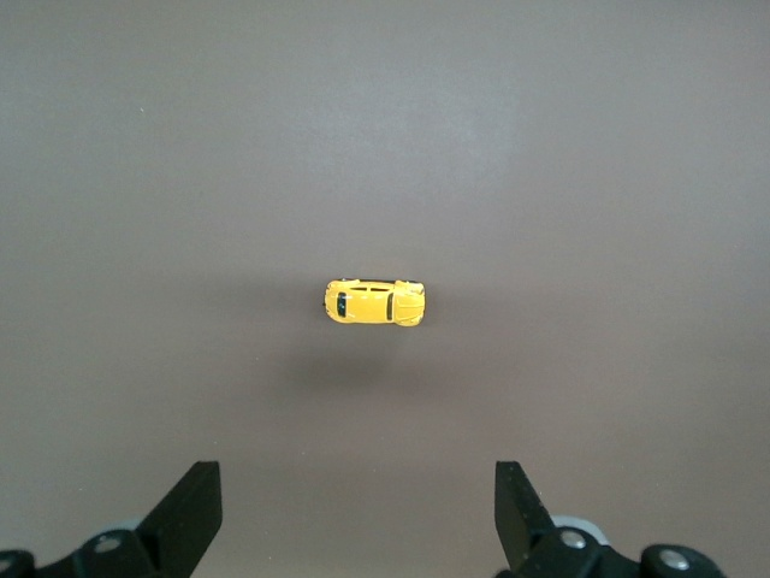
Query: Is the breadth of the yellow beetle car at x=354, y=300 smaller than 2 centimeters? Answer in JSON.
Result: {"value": false}
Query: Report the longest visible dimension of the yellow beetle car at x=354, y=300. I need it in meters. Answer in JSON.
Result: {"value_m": 0.100}
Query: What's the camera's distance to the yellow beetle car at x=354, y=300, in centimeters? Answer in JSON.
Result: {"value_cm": 46.1}
